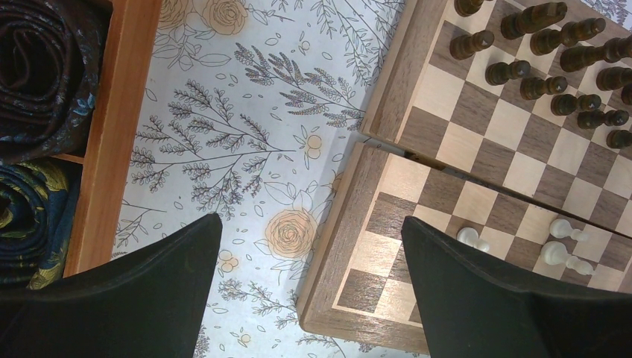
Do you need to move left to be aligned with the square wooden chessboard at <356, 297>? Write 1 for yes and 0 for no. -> 0
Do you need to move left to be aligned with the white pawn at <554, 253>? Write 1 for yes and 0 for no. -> 0
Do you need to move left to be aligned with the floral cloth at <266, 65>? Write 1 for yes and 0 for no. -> 1
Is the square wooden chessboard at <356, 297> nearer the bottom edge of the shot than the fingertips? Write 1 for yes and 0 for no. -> 1
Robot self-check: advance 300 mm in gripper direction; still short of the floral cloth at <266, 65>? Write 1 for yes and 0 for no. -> 0
